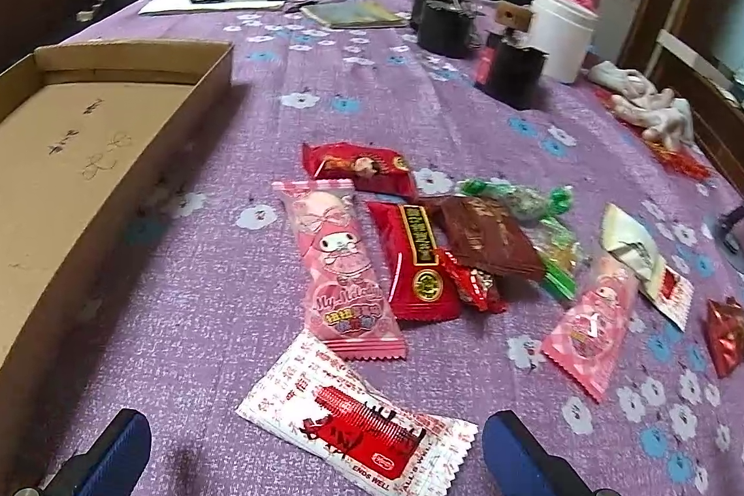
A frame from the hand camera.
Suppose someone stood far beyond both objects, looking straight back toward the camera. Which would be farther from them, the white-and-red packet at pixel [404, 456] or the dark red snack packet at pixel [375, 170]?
the white-and-red packet
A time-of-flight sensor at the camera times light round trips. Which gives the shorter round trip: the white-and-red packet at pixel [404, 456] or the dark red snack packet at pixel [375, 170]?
the white-and-red packet
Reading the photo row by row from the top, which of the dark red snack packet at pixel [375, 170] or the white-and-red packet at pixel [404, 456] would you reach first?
the dark red snack packet
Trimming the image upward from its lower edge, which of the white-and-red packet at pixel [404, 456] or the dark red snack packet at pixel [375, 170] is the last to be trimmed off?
the dark red snack packet
